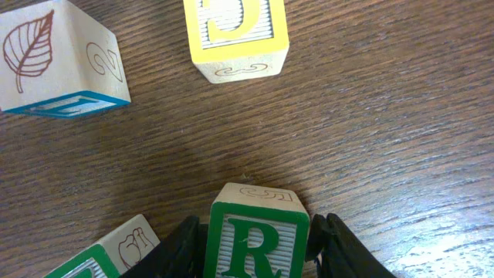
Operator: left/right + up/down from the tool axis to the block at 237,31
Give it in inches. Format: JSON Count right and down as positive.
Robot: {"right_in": -0.1, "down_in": -2.7}
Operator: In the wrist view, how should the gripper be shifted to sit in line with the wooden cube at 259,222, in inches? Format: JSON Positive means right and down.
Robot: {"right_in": 0.2, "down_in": -0.6}
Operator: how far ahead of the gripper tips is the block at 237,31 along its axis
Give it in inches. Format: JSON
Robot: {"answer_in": 0.6}
